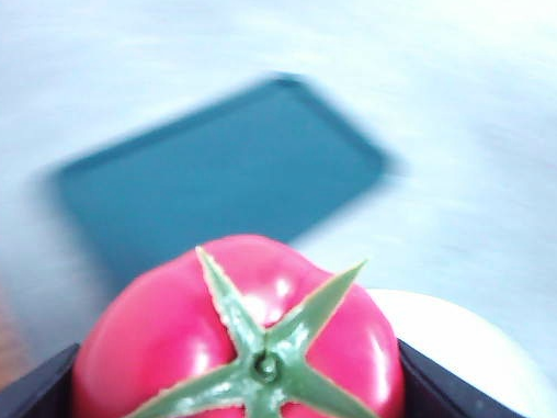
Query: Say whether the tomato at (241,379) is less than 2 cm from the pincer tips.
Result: no
